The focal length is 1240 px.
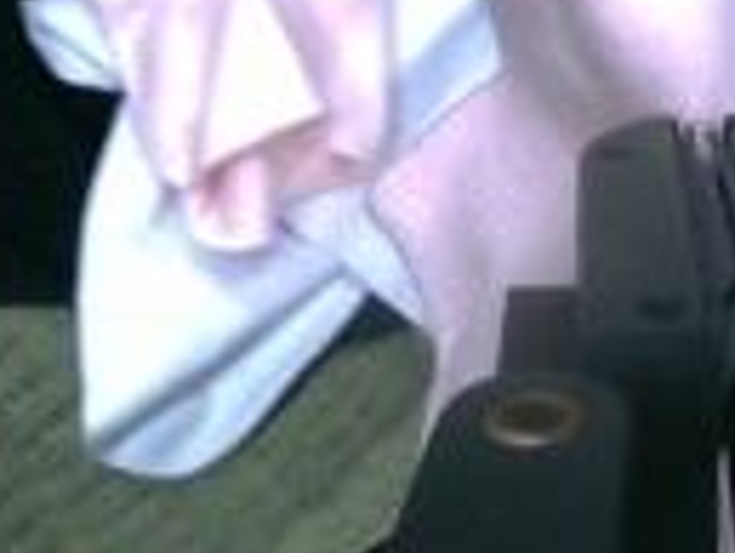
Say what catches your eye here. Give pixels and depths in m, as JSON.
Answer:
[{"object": "pale blue cloth", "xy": [230, 287], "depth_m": 0.322}]

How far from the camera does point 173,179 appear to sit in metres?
0.306

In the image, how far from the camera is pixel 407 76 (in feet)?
1.090

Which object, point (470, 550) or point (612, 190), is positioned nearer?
point (470, 550)

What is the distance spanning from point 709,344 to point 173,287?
0.249 m

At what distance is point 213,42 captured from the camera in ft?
0.970

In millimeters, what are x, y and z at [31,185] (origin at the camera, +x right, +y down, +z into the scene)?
(-82, -24, 326)

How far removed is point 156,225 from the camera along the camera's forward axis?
0.321 meters

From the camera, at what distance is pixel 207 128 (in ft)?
0.957

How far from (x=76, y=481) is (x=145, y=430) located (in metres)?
0.034

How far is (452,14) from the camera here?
0.333 m

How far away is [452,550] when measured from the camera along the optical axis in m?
0.063

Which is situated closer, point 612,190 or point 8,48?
point 612,190

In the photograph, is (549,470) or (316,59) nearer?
(549,470)

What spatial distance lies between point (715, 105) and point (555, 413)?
6.5 centimetres

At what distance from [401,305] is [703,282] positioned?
0.244 meters

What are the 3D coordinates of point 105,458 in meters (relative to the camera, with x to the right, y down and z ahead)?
(-0.061, 0.043, 0.320)

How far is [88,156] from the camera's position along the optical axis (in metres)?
0.327
